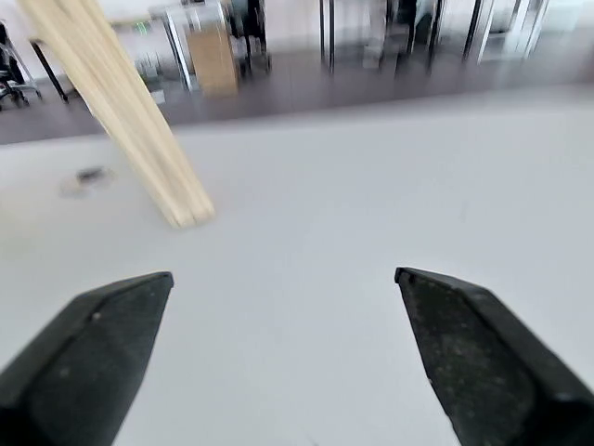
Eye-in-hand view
### Give me the depth of the spot at [123, 292].
1: 0.049 meters
2: 0.112 meters
3: 0.074 meters
4: 0.169 meters
3

### From the spot at [413, 286], how far is the spot at [46, 334]?
1: 0.185 meters
2: 0.049 meters
3: 0.095 meters
4: 0.025 meters
3

### Which object, the spot at [46, 334] or the spot at [413, 286], has more distance to the camera?
1: the spot at [413, 286]
2: the spot at [46, 334]
1

### Would you say the spot at [481, 395] sits under 0.025 meters away from the camera?
1: No
2: Yes
1

### Please report the distance between the lens and the spot at [130, 364].
1: 0.049 meters
2: 0.074 meters
3: 0.032 meters
4: 0.112 meters
2

